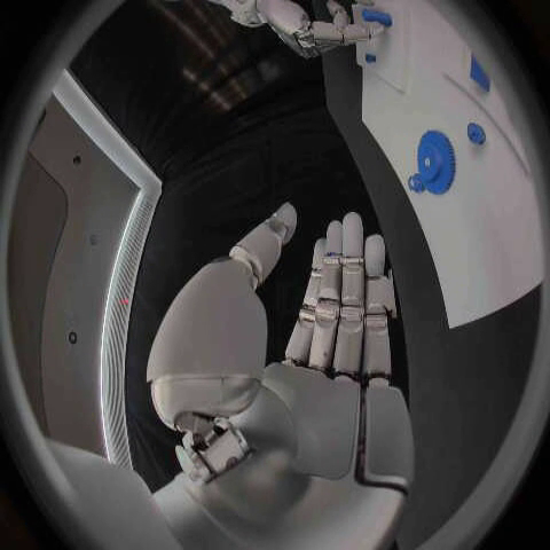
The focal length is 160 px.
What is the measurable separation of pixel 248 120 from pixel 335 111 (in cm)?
93.4

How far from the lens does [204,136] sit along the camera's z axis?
1.110 metres

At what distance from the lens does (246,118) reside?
1.056 meters

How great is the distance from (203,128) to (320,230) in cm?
127.9

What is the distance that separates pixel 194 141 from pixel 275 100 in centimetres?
78.7

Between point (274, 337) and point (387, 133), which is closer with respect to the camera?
point (387, 133)

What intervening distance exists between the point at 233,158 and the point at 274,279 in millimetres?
868

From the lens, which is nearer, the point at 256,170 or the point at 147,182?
the point at 256,170

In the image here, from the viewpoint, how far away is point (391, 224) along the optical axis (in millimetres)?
272

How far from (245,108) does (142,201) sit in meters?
1.231

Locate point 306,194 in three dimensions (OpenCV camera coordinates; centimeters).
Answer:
(14.5, -32.3, 73.0)

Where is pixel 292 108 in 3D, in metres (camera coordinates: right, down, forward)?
(0.123, -1.078, 0.977)

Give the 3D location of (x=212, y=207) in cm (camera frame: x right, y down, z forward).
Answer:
(-42.3, -35.1, 92.9)

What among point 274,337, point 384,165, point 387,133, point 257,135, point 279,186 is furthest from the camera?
point 257,135

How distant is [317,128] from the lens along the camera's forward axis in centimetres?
85.2

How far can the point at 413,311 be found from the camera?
0.219 meters

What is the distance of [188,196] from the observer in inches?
42.76

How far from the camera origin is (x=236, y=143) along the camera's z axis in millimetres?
1077

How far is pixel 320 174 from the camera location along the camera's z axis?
737 mm

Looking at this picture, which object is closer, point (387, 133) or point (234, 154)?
point (387, 133)

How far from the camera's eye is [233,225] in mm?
824

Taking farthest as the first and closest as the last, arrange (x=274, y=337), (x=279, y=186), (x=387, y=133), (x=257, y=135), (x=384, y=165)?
(x=257, y=135)
(x=279, y=186)
(x=274, y=337)
(x=384, y=165)
(x=387, y=133)

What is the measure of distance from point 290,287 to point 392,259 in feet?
1.306
